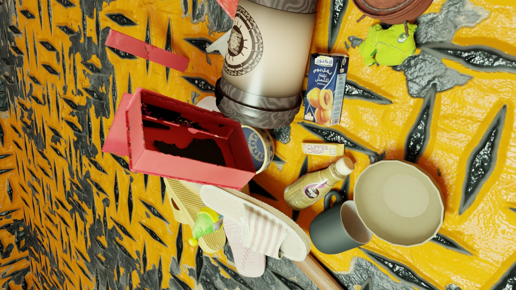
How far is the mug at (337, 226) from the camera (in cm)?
72.3
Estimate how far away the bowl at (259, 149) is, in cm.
83.3
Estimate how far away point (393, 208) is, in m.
0.611
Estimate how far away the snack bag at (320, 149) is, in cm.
74.1
